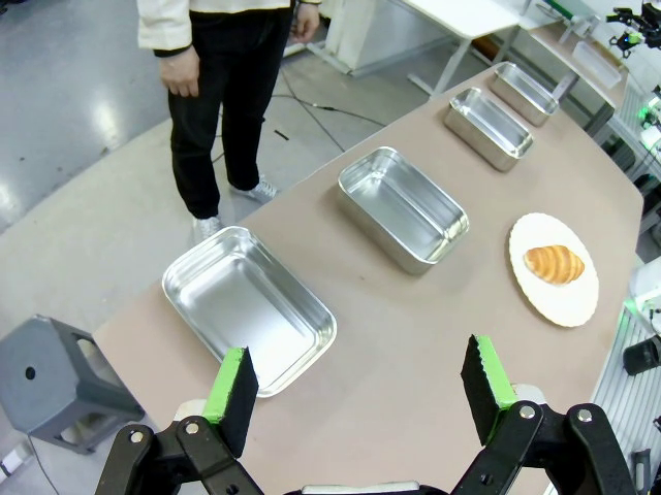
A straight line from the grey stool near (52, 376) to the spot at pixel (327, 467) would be 76.4 centimetres long.
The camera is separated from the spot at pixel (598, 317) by 57.8 centimetres.
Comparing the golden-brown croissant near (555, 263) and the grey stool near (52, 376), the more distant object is the grey stool.
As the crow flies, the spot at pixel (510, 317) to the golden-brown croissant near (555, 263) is 13.5 centimetres.
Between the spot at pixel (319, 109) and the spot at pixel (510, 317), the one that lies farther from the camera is the spot at pixel (319, 109).
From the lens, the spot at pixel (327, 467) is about 38.4 centimetres away.
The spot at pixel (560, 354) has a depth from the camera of 52.1 centimetres.
